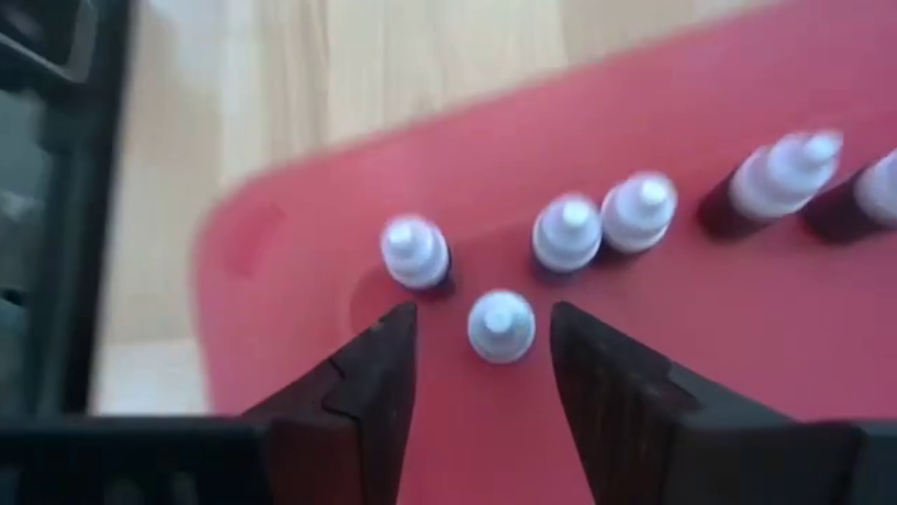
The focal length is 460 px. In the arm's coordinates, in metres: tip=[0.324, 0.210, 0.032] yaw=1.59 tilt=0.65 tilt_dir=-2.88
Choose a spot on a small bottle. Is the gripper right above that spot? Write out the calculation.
Small bottle: at (767, 190)
Spot straight below the gripper: (491, 329)
Error right in the image ≈ 0.069 m
Error up in the image ≈ 0.034 m
Image right, in the arm's axes = (cos(yaw), sin(yaw)) = (cos(1.59), sin(1.59)) = (-0.019, 1.000)
Image up, in the arm's axes = (-sin(yaw), cos(yaw)) = (-1.000, -0.019)
Move = error right · image right + error up · image up = 0.069 · (-0.019, 1.000) + 0.034 · (-1.000, -0.019) = (-0.035, 0.068) m
Target = tip + move = (0.324, 0.210) + (-0.035, 0.068) = (0.289, 0.278) m
Length of the move = √((-0.035)² + 0.068²) = 0.076 m
Lined up (within 0.02 m)? 0.076 ≥ 0.02, so no
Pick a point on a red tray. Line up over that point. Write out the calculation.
Red tray: at (764, 309)
Spot straight below the gripper: (491, 329)
Error right in the image ≈ 0.080 m
Error up in the image ≈ 0.009 m
Image right, in the arm's axes = (cos(yaw), sin(yaw)) = (cos(1.59), sin(1.59)) = (-0.019, 1.000)
Image up, in the arm's axes = (-sin(yaw), cos(yaw)) = (-1.000, -0.019)
Move = error right · image right + error up · image up = 0.080 · (-0.019, 1.000) + 0.009 · (-1.000, -0.019) = (-0.011, 0.080) m
Target = tip + move = (0.324, 0.210) + (-0.011, 0.080) = (0.313, 0.290) m
Length of the move = √((-0.011)² + 0.080²) = 0.081 m
Lined up already (within 0.02 m)? 0.081 ≥ 0.02, so no
